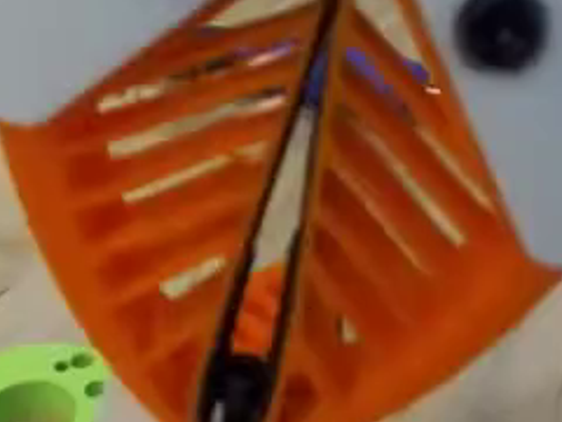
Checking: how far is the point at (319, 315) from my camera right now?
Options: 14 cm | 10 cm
14 cm
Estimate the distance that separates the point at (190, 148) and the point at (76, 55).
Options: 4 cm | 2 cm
2 cm
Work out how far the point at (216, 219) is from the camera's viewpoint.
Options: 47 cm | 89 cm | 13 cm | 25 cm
13 cm
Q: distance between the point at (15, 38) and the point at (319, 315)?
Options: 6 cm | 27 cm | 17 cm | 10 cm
6 cm
